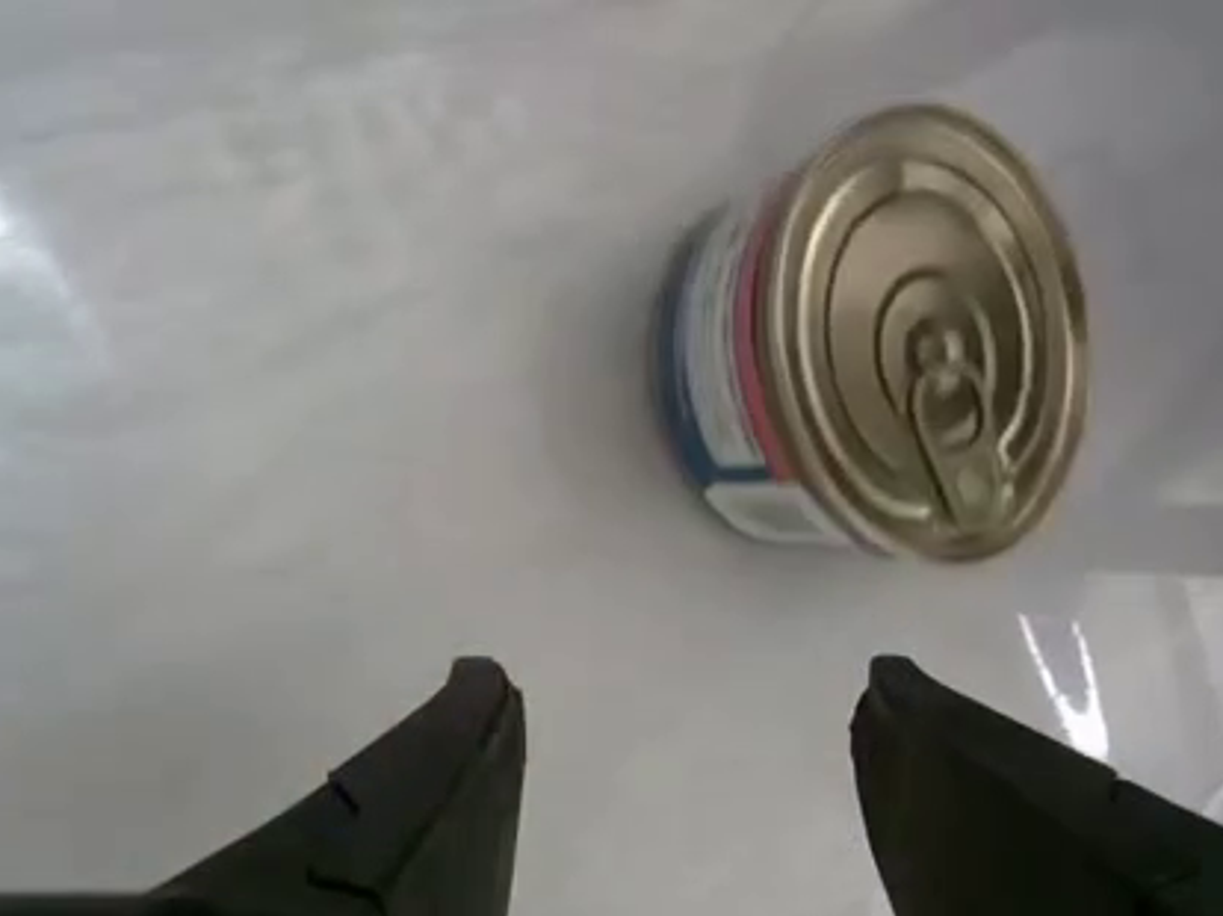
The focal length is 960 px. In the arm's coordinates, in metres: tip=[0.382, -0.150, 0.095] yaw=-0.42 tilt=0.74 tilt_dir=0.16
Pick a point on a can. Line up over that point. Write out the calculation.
Can: pixel (872, 305)
Where the gripper would land: (400, 660)
Error right in the image: about 0.063 m
Error up in the image: about 0.061 m
Image right, in the arm's axes = (cos(yaw), sin(yaw)) = (cos(-0.42), sin(-0.42)) = (0.913, -0.408)
Image up, in the arm's axes = (-sin(yaw), cos(yaw)) = (0.408, 0.913)
Move = error right * image right + error up * image up = 0.063 * (0.913, -0.408) + 0.061 * (0.408, 0.913) = (0.082, 0.030) m
Goal = tip + move = (0.382, -0.150) + (0.082, 0.030) = (0.464, -0.120) m
Length of the move = sqrt(0.082^2 + 0.030^2) = 0.087 m
Lined up before moving (within 0.02 m)? 0.087 >= 0.02, so no
